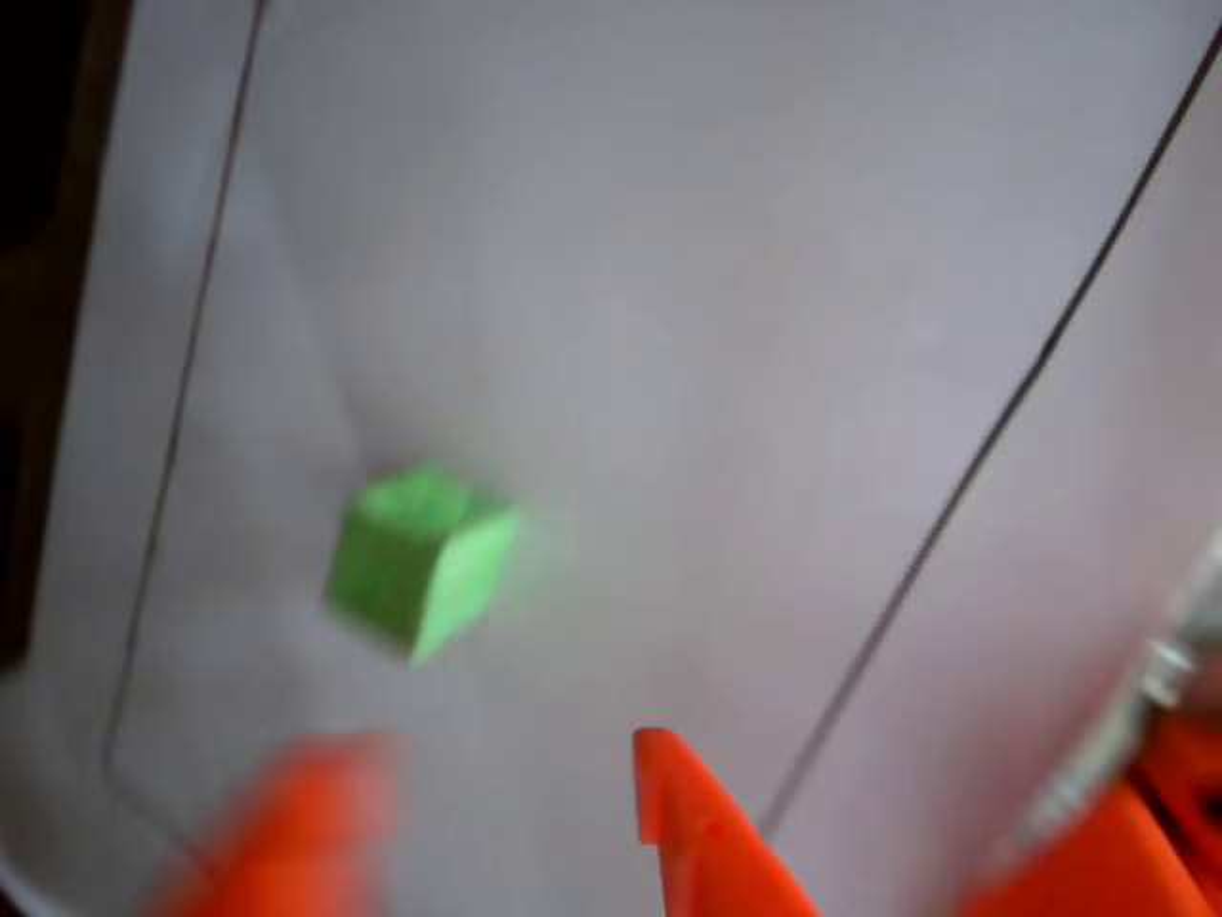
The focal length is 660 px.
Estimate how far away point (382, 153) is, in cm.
18.5
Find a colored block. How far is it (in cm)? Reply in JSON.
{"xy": [422, 558], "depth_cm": 16.8}
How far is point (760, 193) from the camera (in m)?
0.17
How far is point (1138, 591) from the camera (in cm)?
16.5
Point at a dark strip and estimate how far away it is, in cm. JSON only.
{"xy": [48, 287], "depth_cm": 20.7}
